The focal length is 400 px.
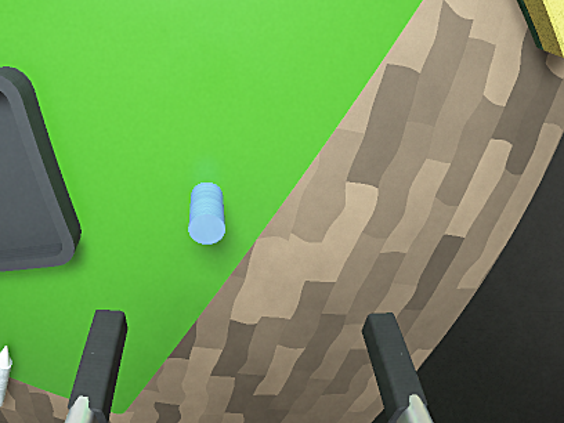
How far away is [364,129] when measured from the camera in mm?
215

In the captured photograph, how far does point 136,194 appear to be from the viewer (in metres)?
0.214

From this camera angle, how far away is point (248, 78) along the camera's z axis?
0.190m

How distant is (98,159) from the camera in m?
0.198

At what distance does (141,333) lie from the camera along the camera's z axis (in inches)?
10.90

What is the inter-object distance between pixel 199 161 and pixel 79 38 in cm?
9.1

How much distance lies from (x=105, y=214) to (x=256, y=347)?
0.527 feet

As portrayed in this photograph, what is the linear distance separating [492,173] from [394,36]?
0.121 meters

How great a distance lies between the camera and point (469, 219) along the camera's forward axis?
0.265 m

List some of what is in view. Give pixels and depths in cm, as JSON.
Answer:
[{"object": "marker", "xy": [0, 378], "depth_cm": 26.9}, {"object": "cylinder", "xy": [206, 213], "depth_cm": 19.1}]

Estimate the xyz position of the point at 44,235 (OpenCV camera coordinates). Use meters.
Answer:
(-0.146, 0.015, 0.214)

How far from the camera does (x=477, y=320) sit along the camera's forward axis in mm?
1517

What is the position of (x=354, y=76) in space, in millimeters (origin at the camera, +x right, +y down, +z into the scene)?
(39, -70, 198)

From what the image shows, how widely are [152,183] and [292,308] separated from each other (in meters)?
0.138

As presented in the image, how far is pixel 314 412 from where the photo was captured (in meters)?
0.380
